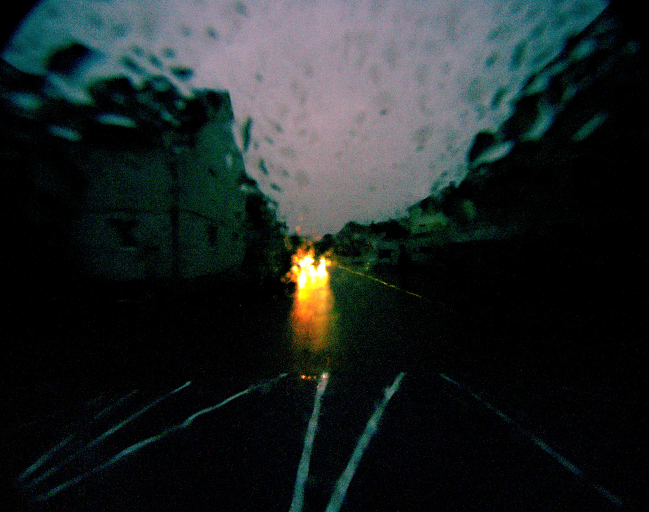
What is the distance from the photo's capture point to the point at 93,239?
8790mm

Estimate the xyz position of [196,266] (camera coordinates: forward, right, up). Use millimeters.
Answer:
(9689, -5492, -356)

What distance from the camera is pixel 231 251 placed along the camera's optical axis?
13.9 metres

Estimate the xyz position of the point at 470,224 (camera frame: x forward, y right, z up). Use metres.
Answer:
(13.81, 8.78, 2.04)

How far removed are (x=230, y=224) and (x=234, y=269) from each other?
2.79 metres

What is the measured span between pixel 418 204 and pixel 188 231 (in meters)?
37.6

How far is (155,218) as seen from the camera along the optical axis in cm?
890

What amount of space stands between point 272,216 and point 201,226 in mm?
23550

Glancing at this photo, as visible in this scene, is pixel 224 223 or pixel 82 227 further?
pixel 224 223

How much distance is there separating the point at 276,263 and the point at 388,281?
22.5 feet

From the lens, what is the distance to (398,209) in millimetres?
66579

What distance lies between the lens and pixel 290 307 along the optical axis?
7.68 metres

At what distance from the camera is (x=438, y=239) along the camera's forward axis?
68.3 feet

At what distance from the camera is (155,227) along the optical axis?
8949 millimetres

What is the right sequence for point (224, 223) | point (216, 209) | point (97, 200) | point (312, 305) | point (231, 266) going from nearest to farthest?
1. point (312, 305)
2. point (97, 200)
3. point (216, 209)
4. point (224, 223)
5. point (231, 266)

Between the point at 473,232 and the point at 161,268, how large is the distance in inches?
624

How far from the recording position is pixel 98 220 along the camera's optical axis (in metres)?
8.78

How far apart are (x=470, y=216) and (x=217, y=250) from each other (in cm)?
1468

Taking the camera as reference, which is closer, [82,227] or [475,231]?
[82,227]

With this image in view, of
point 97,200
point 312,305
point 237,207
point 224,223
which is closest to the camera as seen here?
point 312,305

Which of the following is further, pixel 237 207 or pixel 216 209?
pixel 237 207

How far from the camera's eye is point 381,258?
20153mm

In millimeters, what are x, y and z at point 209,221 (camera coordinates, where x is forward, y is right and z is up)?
(11044, -5609, 1786)
